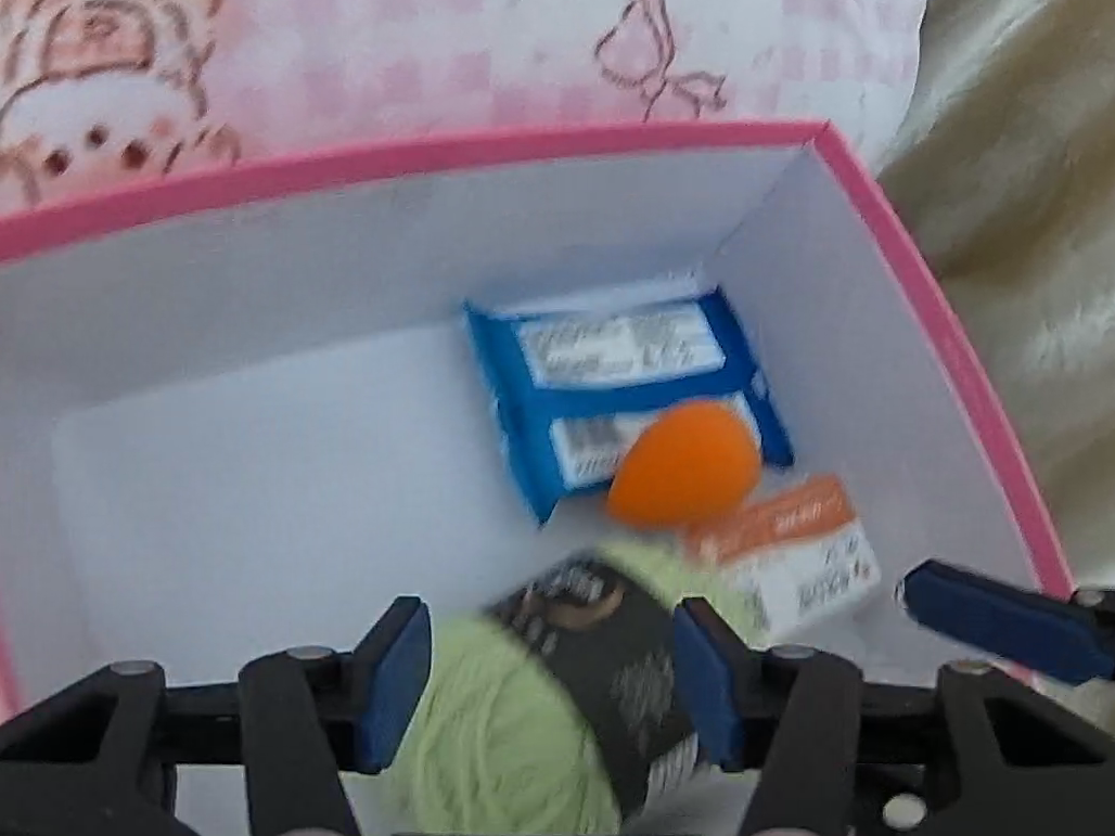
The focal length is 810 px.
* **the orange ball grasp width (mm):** 51
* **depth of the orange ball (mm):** 257
